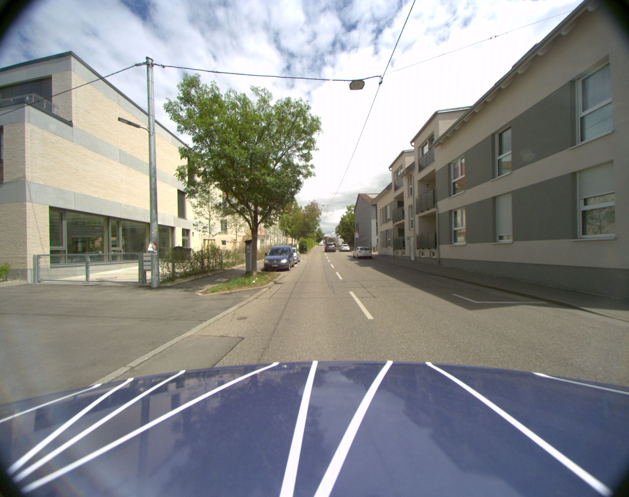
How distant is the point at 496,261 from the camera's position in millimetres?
9988

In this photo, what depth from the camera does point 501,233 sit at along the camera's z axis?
992 cm

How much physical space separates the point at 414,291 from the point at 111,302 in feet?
33.6

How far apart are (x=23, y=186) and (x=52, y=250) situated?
3.03 m

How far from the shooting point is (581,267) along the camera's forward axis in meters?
6.75

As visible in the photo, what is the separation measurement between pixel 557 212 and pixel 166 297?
13554 mm

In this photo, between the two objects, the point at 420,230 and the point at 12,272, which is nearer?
the point at 12,272

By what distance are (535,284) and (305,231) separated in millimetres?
35587

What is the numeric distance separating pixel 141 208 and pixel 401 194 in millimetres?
21867

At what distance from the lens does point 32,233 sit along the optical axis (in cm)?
991

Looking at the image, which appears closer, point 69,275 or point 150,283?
point 150,283

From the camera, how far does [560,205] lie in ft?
24.0

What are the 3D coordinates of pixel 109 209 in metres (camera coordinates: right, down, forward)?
(-12.66, -2.53, 13.52)

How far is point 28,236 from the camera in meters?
9.81

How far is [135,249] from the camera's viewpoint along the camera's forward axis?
19.9 m

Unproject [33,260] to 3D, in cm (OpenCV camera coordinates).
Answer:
(-1268, 41, 994)

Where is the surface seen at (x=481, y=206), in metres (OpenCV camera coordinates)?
(8.17, -2.18, 10.89)

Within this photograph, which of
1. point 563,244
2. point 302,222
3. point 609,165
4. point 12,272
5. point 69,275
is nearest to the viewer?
point 609,165

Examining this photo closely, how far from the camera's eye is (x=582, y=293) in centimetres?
677

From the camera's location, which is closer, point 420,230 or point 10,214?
point 10,214

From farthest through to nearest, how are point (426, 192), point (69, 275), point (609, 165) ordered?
point (426, 192) > point (69, 275) > point (609, 165)

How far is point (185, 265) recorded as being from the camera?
10.4 meters

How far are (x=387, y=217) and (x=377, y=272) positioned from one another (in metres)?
14.3
